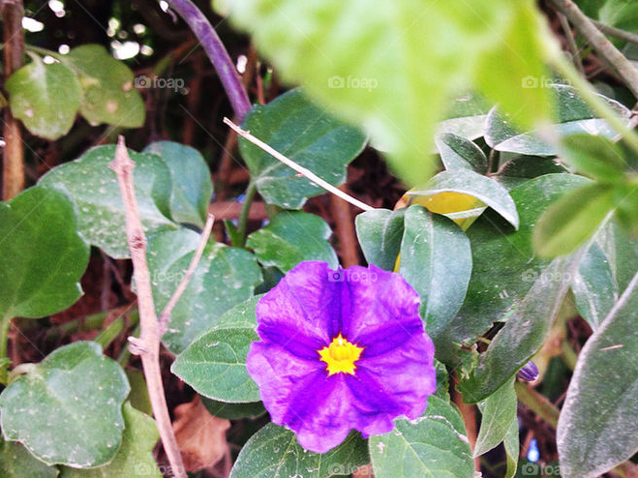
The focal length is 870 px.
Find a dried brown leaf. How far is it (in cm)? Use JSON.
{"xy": [199, 434], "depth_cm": 14.2}
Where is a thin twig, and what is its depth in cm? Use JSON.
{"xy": [152, 342], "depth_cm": 11.1}
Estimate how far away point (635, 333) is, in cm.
9.0
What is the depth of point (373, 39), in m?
0.05
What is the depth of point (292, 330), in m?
0.10
